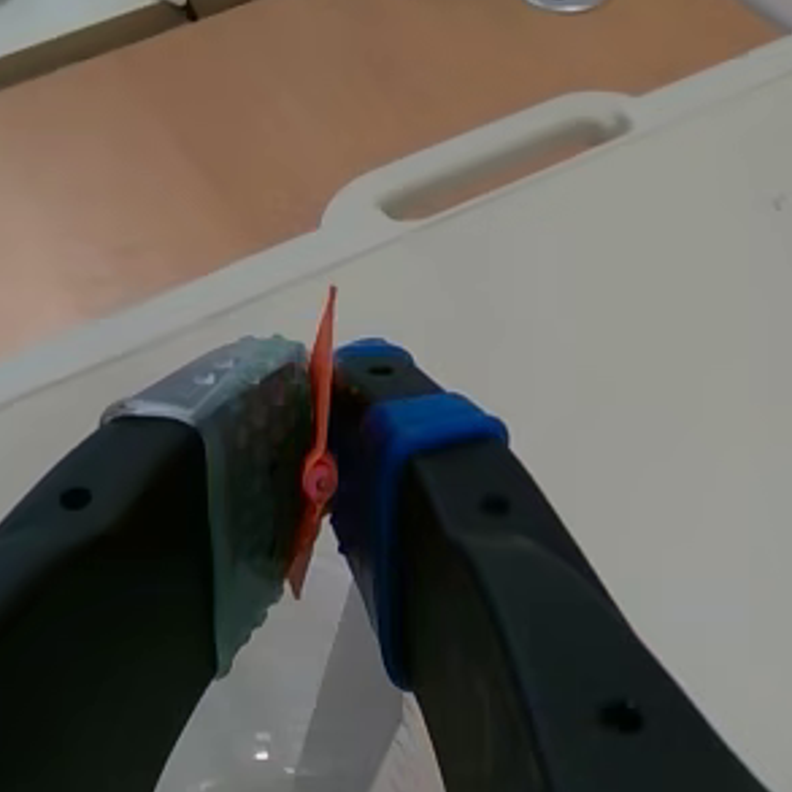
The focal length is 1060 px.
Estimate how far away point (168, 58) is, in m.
0.788
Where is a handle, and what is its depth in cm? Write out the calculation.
Pixel: (447, 174)
Edges: (322, 227), (635, 100)
Apparent size = √((635 − 322)² + (227 − 100)²) = 338 px
Actual size ≈ 12.8 cm
Distance from the camera = focal length × actual size ÷ apparent size = 1060 × 12.8 ÷ 338 = 40.1 cm
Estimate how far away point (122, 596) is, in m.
0.087
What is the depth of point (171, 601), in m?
0.097
